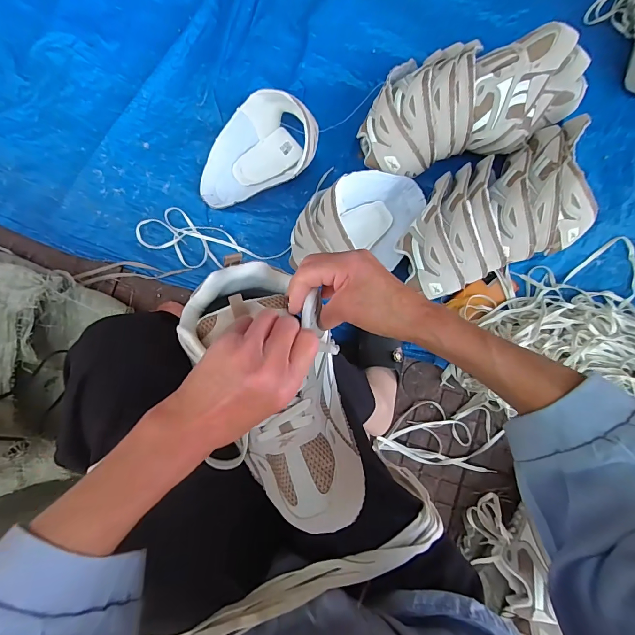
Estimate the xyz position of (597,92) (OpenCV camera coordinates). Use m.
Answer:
(0.570, -0.459, 0.742)

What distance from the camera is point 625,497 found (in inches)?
8.93

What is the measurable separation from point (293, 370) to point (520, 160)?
62.6 centimetres

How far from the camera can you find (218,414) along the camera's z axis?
0.774 ft

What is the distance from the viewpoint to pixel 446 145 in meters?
0.639

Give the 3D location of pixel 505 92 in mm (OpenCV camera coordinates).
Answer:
(310, -371, 600)

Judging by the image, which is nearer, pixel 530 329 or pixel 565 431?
pixel 565 431

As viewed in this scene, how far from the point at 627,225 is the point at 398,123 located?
1.642 ft

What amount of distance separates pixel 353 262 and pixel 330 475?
0.571ft

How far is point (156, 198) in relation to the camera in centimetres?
72.5

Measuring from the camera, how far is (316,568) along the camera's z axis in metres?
0.326

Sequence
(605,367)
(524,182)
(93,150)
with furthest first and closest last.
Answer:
(93,150) > (605,367) > (524,182)

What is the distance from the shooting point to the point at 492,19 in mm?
755

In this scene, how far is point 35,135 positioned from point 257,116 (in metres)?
0.440

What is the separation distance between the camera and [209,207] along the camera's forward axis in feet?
2.359

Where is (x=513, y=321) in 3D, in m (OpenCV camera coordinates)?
(0.375, 0.009, 0.697)

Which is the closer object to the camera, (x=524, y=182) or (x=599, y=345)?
(x=524, y=182)

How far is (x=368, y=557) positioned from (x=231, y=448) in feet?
0.499

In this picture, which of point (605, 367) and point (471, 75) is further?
point (605, 367)

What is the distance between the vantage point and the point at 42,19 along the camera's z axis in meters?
0.727

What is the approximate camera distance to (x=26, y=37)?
718 mm

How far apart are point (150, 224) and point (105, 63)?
34.9 centimetres

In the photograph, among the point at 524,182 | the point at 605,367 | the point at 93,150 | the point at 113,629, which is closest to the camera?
the point at 113,629
